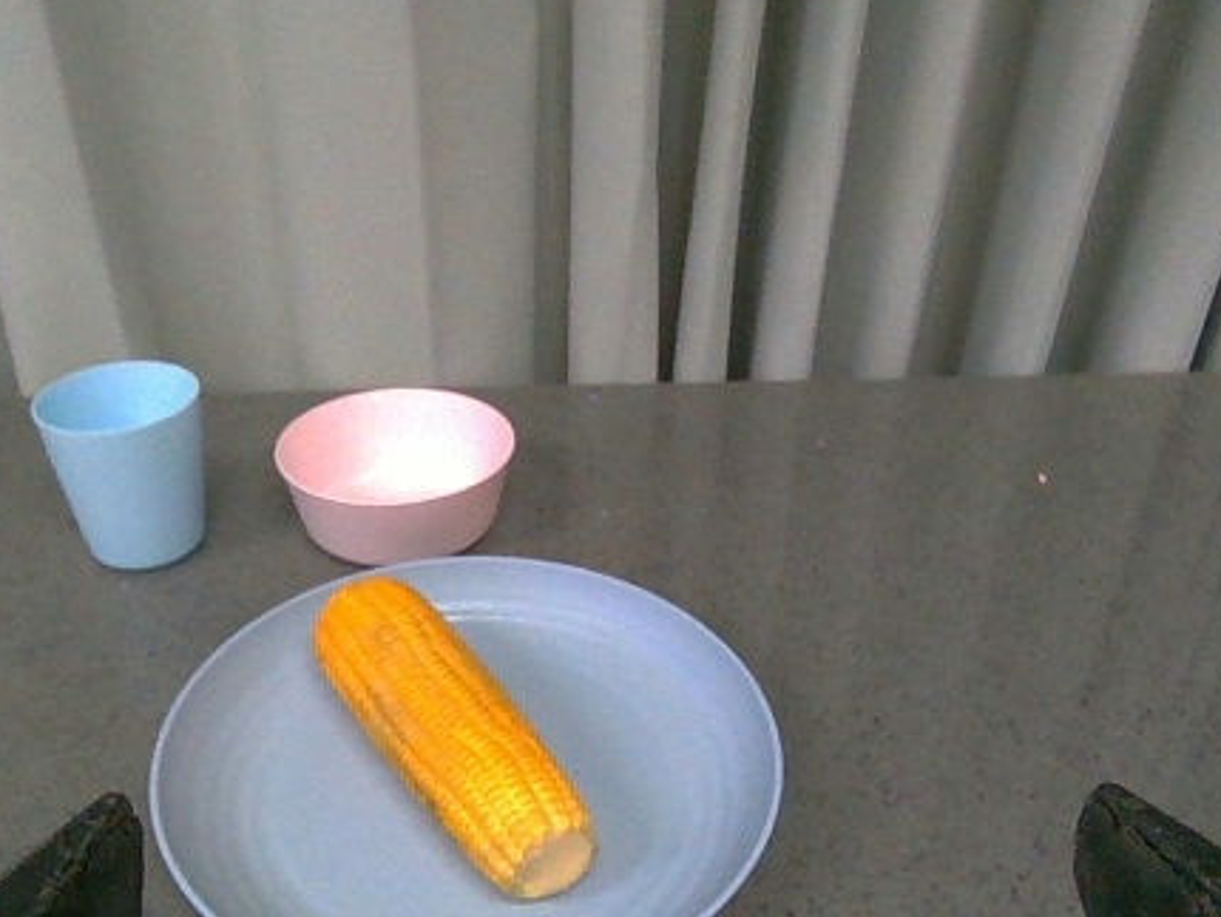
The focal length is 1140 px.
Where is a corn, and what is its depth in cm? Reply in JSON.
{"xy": [450, 733], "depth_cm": 38.3}
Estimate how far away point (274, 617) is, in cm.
46.6
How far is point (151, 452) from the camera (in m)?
0.516
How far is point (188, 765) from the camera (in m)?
0.405
